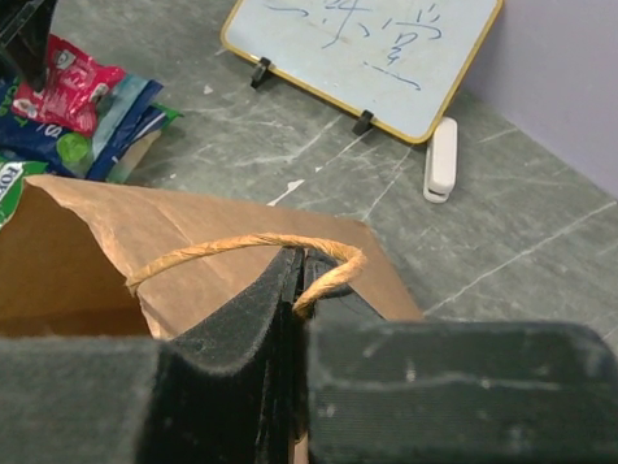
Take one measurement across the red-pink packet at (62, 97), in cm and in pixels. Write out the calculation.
True size ≈ 7.8 cm
Edges: (50, 122), (84, 54)
Apparent size = √((84 − 50)² + (122 − 54)²) = 76 px
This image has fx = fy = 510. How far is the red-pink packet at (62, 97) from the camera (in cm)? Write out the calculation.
Depth = focal length × true size ÷ apparent size = 510 × 7.8 ÷ 76 = 52.3 cm
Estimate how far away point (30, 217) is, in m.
0.232
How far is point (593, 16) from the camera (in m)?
0.533
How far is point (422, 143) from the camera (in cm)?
63.3
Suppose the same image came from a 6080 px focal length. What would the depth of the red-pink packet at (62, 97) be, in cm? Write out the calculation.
Depth = focal length × true size ÷ apparent size = 6080 × 7.8 ÷ 76 = 624.0 cm
